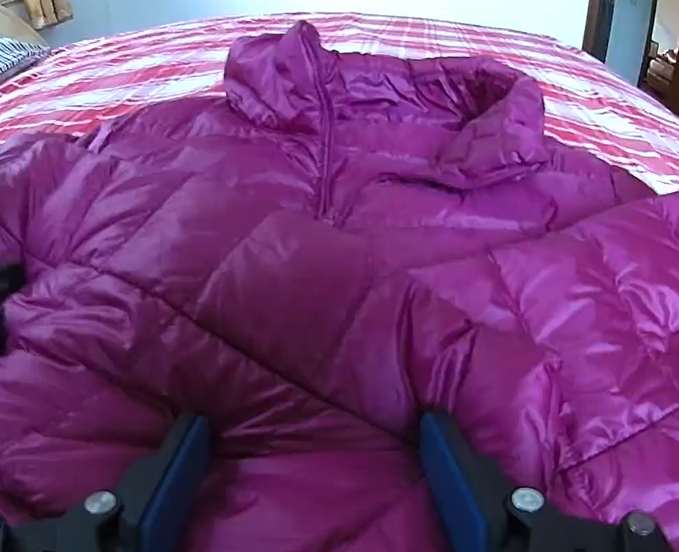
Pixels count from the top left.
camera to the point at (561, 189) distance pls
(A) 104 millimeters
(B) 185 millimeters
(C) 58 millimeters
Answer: B
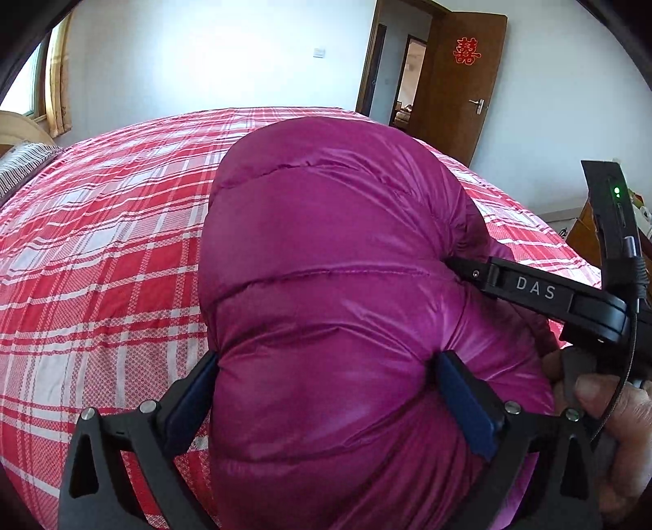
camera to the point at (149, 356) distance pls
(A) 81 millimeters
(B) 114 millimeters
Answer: B
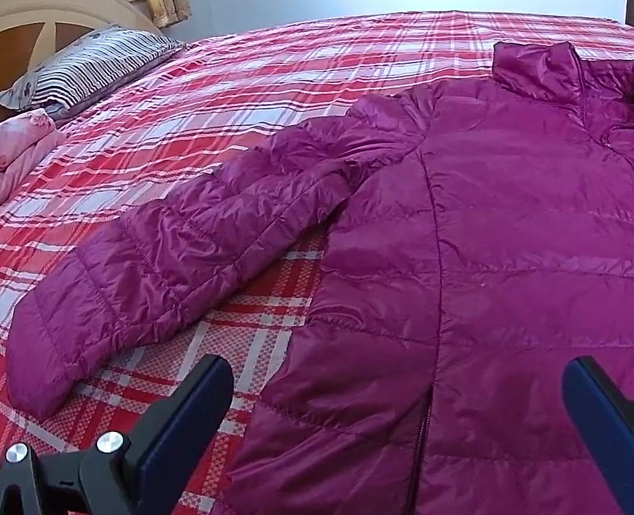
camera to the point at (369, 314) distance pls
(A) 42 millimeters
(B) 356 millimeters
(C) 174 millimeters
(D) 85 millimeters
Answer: C
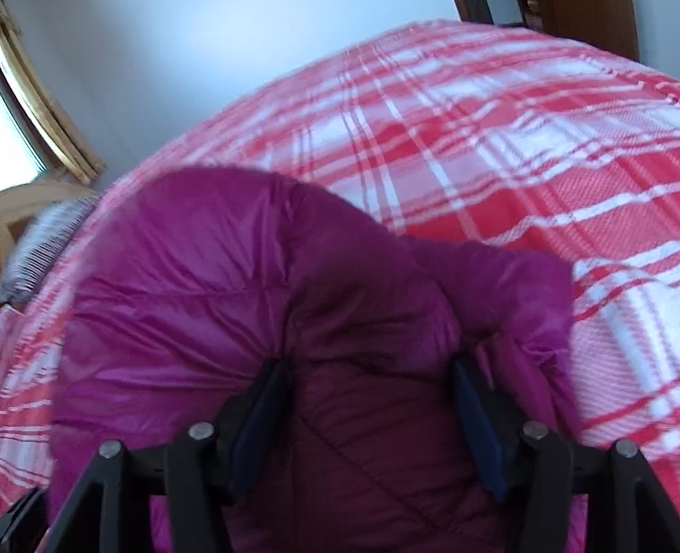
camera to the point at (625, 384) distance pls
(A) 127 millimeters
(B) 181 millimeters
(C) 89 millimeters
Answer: C
